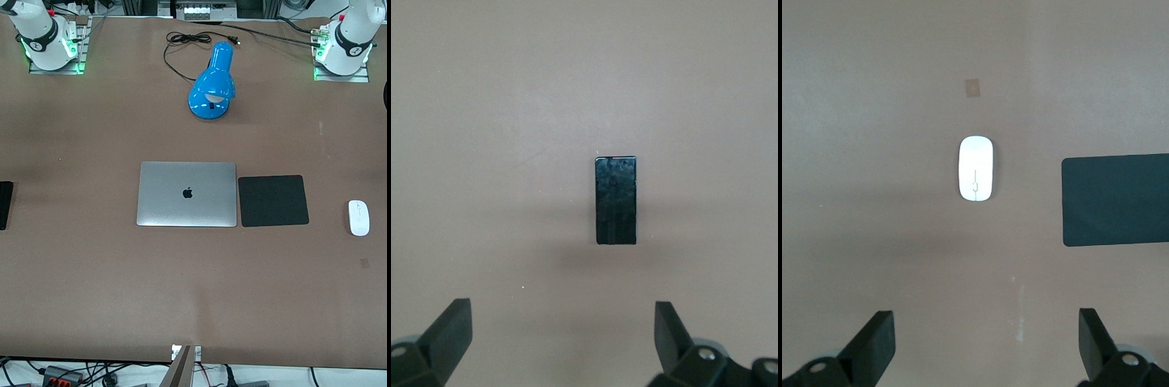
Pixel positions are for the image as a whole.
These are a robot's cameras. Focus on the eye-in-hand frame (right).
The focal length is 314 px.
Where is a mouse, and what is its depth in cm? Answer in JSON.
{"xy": [976, 168], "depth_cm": 54.0}
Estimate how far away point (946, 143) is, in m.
0.547
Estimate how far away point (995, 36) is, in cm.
51.3
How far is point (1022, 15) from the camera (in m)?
0.507
